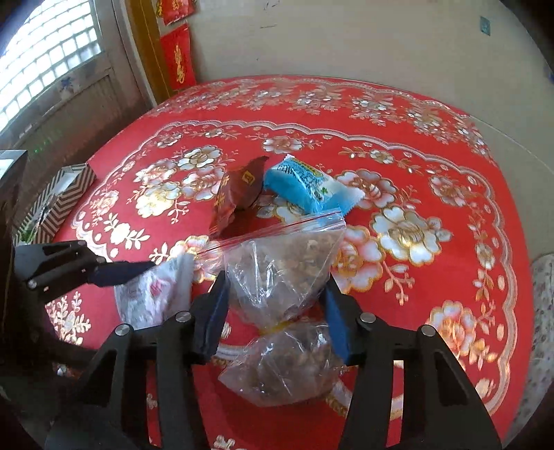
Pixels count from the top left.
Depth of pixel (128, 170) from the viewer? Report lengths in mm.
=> About 275mm
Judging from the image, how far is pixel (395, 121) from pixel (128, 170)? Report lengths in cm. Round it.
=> About 43cm
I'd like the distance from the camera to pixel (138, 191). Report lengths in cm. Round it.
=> About 23cm
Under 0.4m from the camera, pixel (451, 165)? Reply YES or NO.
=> YES
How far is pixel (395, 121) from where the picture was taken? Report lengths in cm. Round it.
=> About 26cm
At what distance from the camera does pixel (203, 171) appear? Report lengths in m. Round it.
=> About 0.23m
